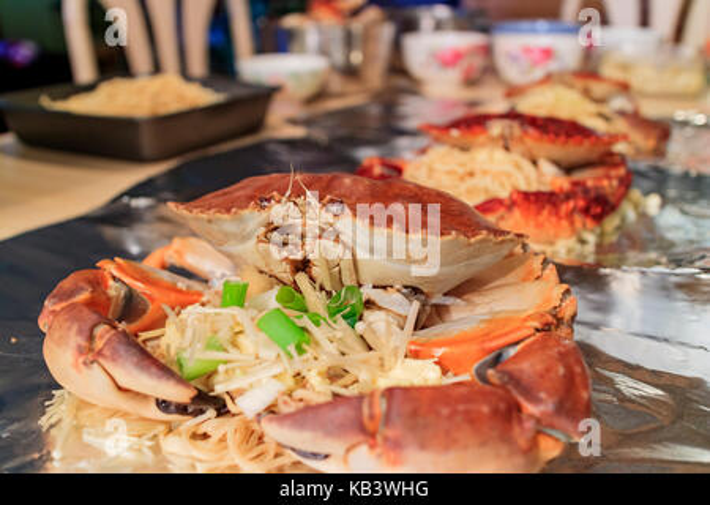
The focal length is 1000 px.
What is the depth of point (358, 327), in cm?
51.5
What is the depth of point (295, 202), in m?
0.513
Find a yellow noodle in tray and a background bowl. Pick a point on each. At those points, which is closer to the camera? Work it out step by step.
Yellow noodle in tray: at (138, 97), depth: about 87.5 cm
Background bowl: at (287, 73), depth: about 107.1 cm
Compare the depths: 87.5 < 107.1
Closer: yellow noodle in tray
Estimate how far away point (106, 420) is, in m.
0.497
